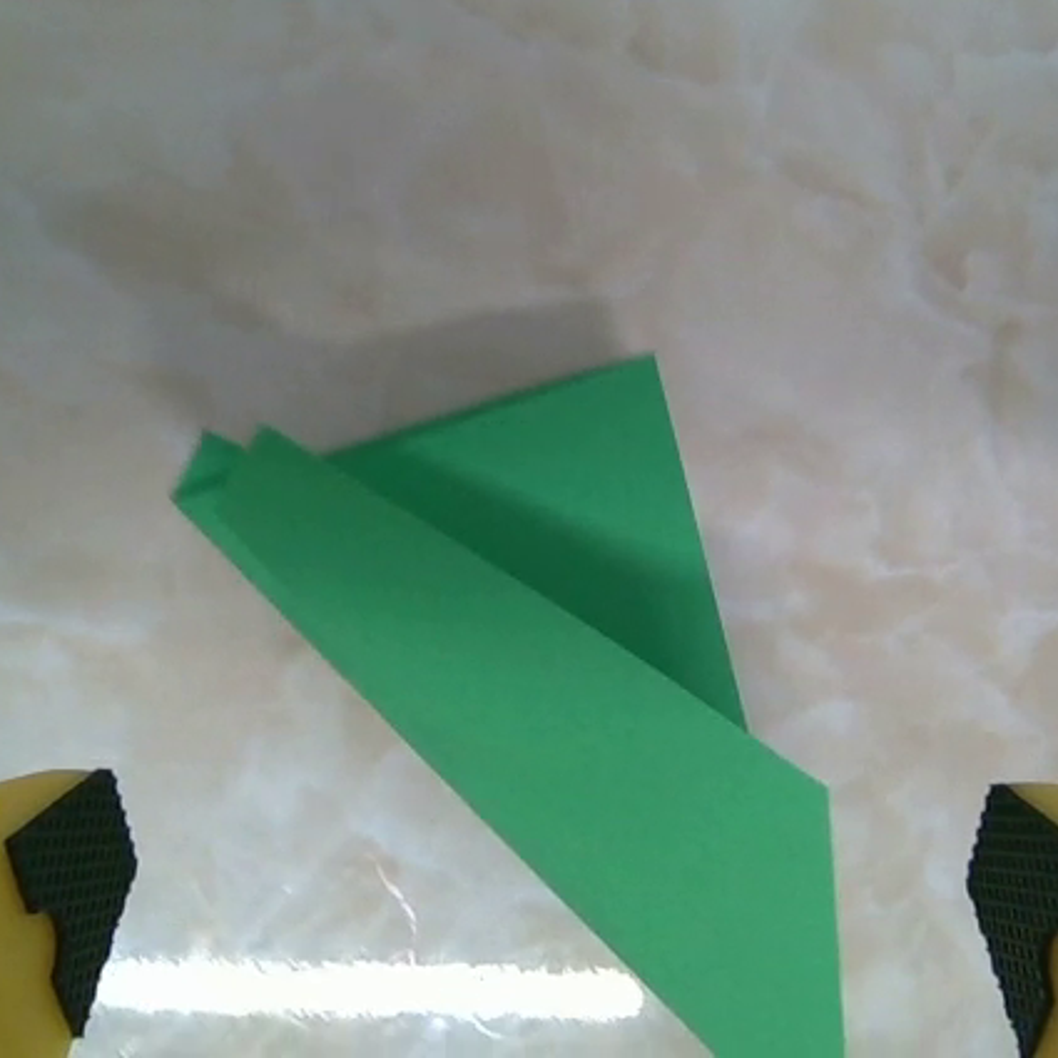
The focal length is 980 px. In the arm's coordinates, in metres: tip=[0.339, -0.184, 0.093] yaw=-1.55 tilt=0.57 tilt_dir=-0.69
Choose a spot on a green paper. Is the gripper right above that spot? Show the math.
Green paper: at (491, 566)
Where the gripper would land: (378, 660)
Gap right in the image ~ 0.018 m
Gap up in the image ~ 0.016 m
Image right, in the arm's axes = (cos(yaw), sin(yaw)) = (cos(-1.55), sin(-1.55)) = (0.021, -1.000)
Image up, in the arm's axes = (-sin(yaw), cos(yaw)) = (1.000, 0.021)
Move = gap right * image right + gap up * image up = 0.018 * (0.021, -1.000) + 0.016 * (1.000, 0.021) = (0.016, -0.018) m
Goal = tip + move = (0.339, -0.184) + (0.016, -0.018) = (0.355, -0.202) m
Distance to move = sqrt(0.016**2 + (-0.018)**2) = 0.024 m
Lined up (within 0.02 m)? 0.024 >= 0.02, so no
